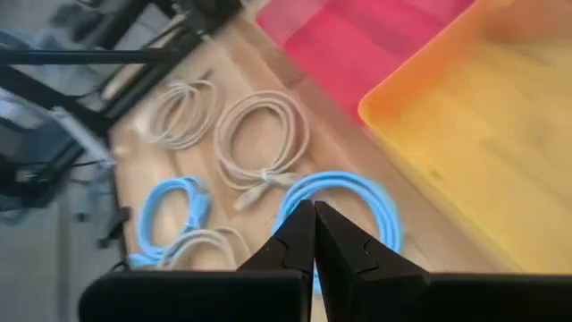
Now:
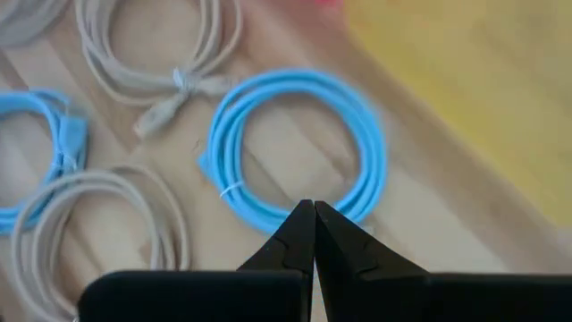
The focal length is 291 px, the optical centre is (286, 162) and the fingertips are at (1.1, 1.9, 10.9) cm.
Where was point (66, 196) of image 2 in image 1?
[189, 244]
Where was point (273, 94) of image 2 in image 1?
[324, 186]
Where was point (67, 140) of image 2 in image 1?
[197, 209]
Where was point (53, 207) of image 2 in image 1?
[181, 250]
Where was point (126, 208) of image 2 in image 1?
[222, 258]
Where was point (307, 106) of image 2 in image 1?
[348, 197]
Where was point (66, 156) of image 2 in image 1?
[194, 219]
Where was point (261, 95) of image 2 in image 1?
[316, 186]
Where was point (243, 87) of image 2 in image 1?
[304, 180]
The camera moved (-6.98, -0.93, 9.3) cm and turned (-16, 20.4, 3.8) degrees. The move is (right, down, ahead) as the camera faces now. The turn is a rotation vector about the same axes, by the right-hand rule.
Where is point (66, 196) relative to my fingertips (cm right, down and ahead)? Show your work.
In image 1: (189, 244)
Lens distortion: small
Corrected for the turn = (189, 244) rotated by (16, -20.4, -3.8) degrees = (64, 179)
Parallax in y = 179 - 196 = -17 px
Pixels from centre = 179 - 162 = 17 px
Depth = (focal length * move down - pixels from centre * move ahead) / parallax = (291 * (-0.93) - 17 * 9.3) / (-17) = (-270.63 - 158.1) / (-17) = -428.73 / (-17) = 25.2 cm
Right of the camera ~ -19.3 cm
Down from the camera ~ 2.9 cm
Offset = (right, down, depth) - fingertips = (-19.3, 2.9, 25.2) - (1.1, 1.9, 10.9) = (-20.4, 1.0, 14.3) cm
Between the fingers? no
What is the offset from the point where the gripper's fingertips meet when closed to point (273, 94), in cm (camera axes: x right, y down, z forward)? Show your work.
In image 1: (324, 186)
Lens distortion: small
Corrected for the turn = (324, 186) rotated by (16, -20.4, -3.8) degrees = (217, 104)
Parallax in x = 217 - 273 = -56 px
Pixels from centre = 217 - 286 = -69 px
Depth = (focal length * move right - pixels from centre * move ahead) / parallax = (291 * (-6.98) - (-69) * 9.3) / (-56) = (-2031.18 - (-641.7)) / (-56) = -1389.48 / (-56) = 24.8 cm
Right of the camera = (x - centre x) * depth / focal length = (273 - 286) * 24.8 / 291 = -1.1 cm
Down from the camera = (y - centre y) * depth / focal length = (94 - 162) * 24.8 / 291 = -5.8 cm
Offset = (right, down, depth) - fingertips = (-1.1, -5.8, 24.8) - (1.1, 1.9, 10.9) = (-2.2, -7.7, 13.9) cm
Between the fingers? no
